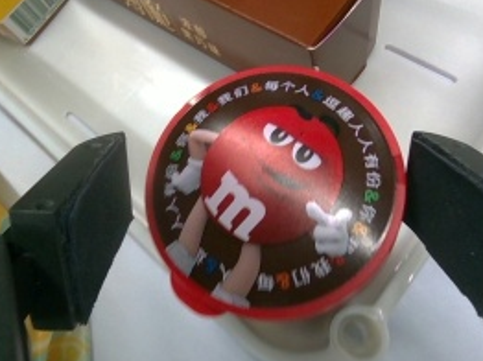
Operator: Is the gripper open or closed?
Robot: The gripper is open, with its two dark fingers spread apart.
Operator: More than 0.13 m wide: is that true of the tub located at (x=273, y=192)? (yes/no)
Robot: No
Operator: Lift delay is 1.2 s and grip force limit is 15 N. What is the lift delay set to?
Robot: 1.2 s
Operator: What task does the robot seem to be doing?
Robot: It seems to be positioning its gripper around a round candy container to grasp it.
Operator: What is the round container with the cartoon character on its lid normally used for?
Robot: It is normally used for holding candy.
